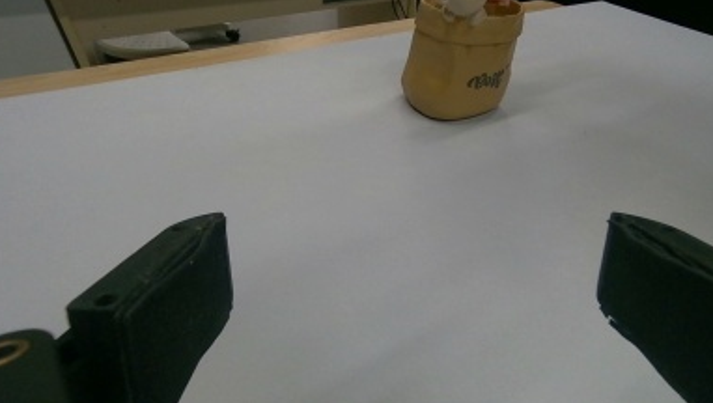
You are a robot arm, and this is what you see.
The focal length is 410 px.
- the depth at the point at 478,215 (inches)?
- 9 in
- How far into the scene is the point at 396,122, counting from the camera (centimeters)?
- 31 cm
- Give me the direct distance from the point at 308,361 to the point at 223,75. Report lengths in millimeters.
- 287 mm
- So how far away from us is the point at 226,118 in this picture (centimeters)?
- 31 cm
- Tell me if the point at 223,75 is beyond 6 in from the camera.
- Yes
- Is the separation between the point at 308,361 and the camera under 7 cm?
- No
